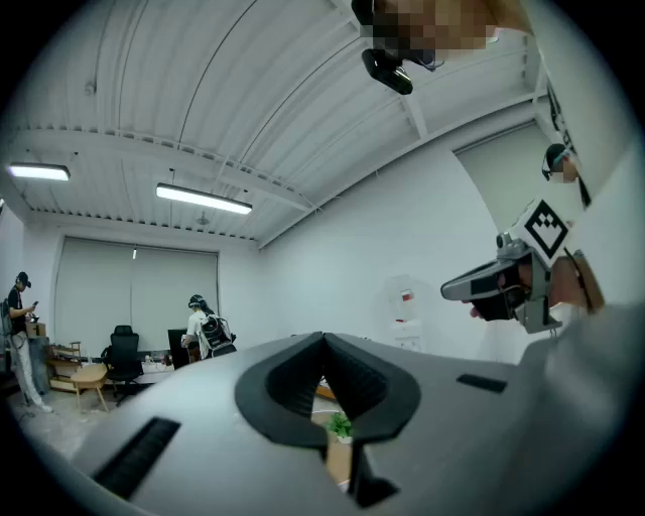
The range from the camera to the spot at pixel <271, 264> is 358.6 centimeters.
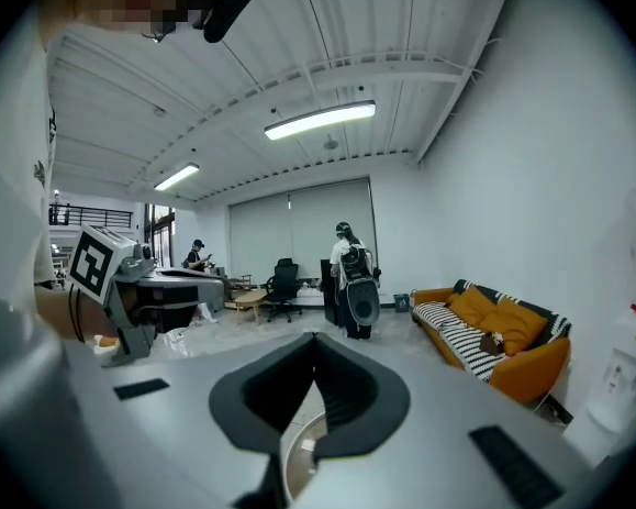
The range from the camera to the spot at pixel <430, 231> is 284.6 centimeters.
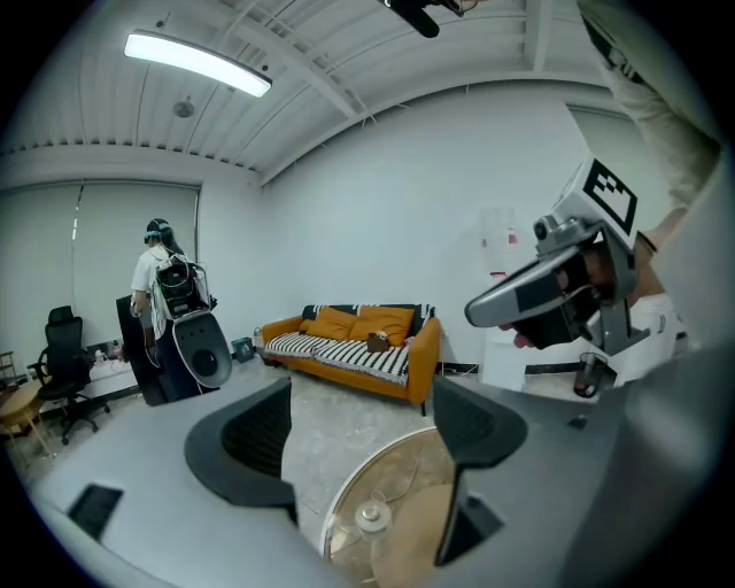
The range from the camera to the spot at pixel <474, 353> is 140.6 centimeters.
